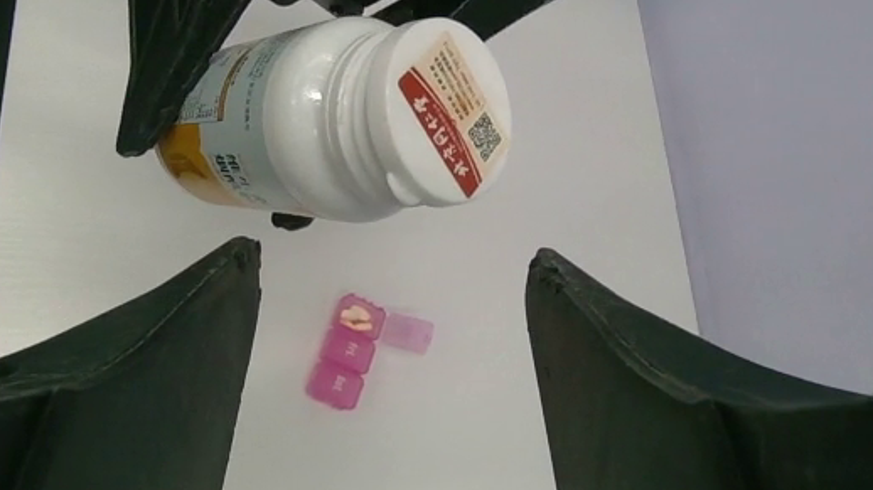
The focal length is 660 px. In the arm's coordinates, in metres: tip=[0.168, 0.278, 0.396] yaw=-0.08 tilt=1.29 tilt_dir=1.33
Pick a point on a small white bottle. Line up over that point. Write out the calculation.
Small white bottle: pixel (356, 118)
Going straight down, the gripper lands at: (135, 376)
Gap right in the image: about -0.019 m, after correcting for the viewing angle (in raw pixels, the point is right of the landing spot)
Gap up in the image: about 0.023 m
Image right, in the arm's axes = (cos(yaw), sin(yaw)) = (cos(-0.08), sin(-0.08)) = (0.997, -0.080)
Image up, in the arm's axes = (-sin(yaw), cos(yaw)) = (0.080, 0.997)
Move = gap right * image right + gap up * image up = -0.019 * (0.997, -0.080) + 0.023 * (0.080, 0.997) = (-0.017, 0.024) m
Goal = tip + move = (0.168, 0.278) + (-0.017, 0.024) = (0.151, 0.302) m
Length of the move = sqrt((-0.017)^2 + 0.024^2) = 0.029 m
Lined up to begin with (within 0.02 m)? 0.029 >= 0.02, so no
